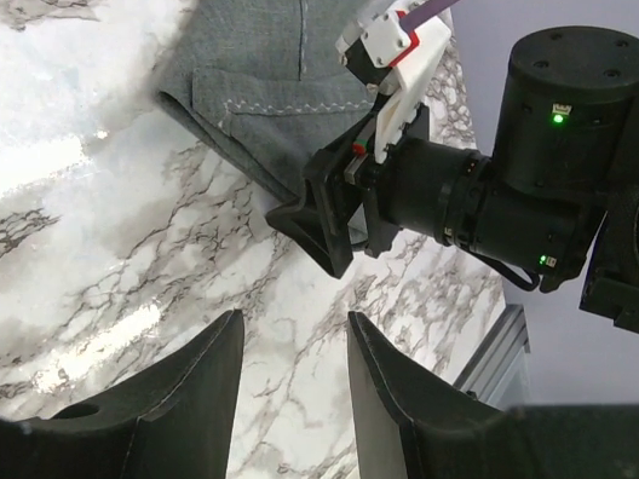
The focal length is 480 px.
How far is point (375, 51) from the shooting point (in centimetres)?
22.9

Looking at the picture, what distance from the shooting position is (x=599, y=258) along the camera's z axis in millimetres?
227

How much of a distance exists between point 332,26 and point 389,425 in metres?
0.43

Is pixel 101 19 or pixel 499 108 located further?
pixel 499 108

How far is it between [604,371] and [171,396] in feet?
2.72

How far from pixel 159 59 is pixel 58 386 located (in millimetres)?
210

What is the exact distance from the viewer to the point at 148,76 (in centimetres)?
30.5

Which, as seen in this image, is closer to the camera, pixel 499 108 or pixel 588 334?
pixel 499 108

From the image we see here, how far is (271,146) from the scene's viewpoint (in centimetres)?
35.0

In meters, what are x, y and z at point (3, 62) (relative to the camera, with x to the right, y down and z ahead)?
(-0.163, -0.091, 0.244)

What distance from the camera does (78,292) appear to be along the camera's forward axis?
26.7 centimetres

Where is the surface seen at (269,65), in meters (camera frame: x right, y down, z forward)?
(-0.037, -0.126, 0.350)

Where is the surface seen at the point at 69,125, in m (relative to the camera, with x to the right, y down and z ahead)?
(-0.141, -0.064, 0.267)

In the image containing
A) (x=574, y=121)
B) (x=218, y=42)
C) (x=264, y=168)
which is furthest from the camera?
(x=264, y=168)

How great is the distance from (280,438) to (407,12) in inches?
12.59

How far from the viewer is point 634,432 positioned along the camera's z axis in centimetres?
3.2

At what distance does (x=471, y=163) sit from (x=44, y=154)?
0.24m

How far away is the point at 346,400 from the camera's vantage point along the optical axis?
44.8 cm

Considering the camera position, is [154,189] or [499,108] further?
[499,108]

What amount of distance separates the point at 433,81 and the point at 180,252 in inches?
16.07

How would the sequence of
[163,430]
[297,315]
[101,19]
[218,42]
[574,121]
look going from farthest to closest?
[297,315], [218,42], [101,19], [574,121], [163,430]

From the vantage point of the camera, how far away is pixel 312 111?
1.310 ft

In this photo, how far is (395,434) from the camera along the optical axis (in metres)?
0.06
